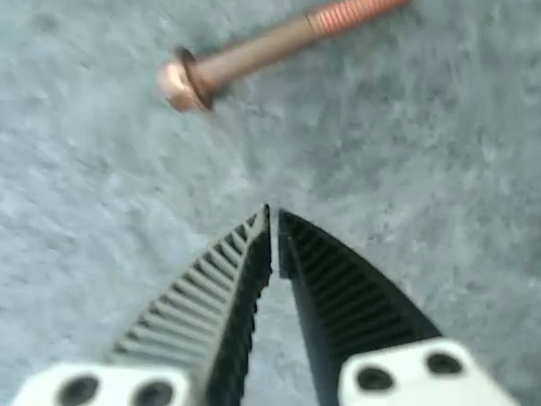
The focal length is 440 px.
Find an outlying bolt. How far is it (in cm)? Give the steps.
Position in the image: (281, 39)
Edges: (161, 89), (394, 9)
Apparent size = √((394 - 161)² + (89 - 9)²) = 246 px
Physical size ≈ 7.1 cm
Depth = focal length × physical size / apparent size = 440 × 7.1 / 246 = 12.7 cm
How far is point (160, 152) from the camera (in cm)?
14.2
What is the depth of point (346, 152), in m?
0.14
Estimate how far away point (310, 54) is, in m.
0.13
